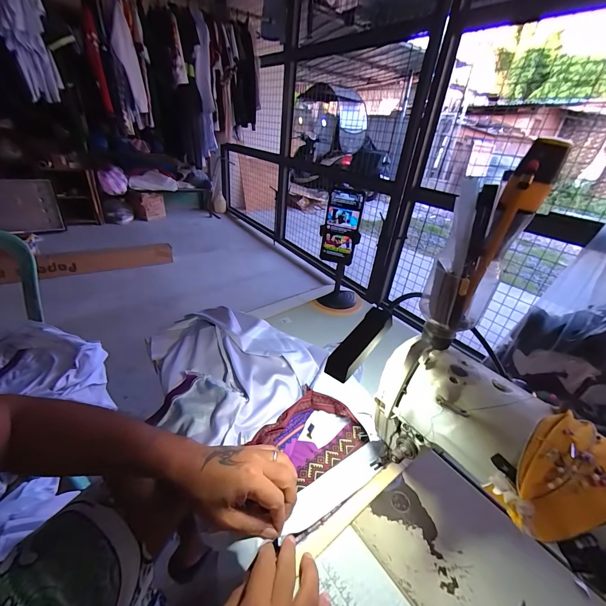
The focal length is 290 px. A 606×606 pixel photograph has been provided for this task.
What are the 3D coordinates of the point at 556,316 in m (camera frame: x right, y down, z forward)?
(1.051, 0.054, 1.219)

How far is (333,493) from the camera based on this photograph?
0.381 meters

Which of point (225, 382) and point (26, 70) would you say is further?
point (26, 70)

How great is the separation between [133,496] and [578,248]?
1.716 meters

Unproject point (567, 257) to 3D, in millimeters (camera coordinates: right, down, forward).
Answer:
(1148, -196, 1277)

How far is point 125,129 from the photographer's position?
219.6 cm

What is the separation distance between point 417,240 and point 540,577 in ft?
5.831

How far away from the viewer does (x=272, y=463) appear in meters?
0.353

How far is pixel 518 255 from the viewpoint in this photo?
4.633 feet

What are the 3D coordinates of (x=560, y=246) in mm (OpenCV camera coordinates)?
(1131, -246, 1291)

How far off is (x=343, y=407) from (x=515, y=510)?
25.1 centimetres

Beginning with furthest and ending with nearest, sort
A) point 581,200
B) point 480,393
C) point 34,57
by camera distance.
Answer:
point 34,57 > point 581,200 > point 480,393

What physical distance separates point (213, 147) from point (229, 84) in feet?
1.556

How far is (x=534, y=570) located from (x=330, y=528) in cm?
23.5

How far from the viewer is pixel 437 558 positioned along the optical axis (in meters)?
0.337

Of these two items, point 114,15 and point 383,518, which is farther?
point 114,15

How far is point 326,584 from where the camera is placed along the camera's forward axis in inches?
12.14

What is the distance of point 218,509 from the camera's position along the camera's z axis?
12.30 inches

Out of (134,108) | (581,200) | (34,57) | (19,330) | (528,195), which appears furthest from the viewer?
(134,108)

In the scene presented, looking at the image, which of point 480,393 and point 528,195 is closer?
point 528,195

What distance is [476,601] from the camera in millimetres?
309

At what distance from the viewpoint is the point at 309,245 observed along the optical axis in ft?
8.942

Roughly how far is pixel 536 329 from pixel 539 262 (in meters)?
0.334
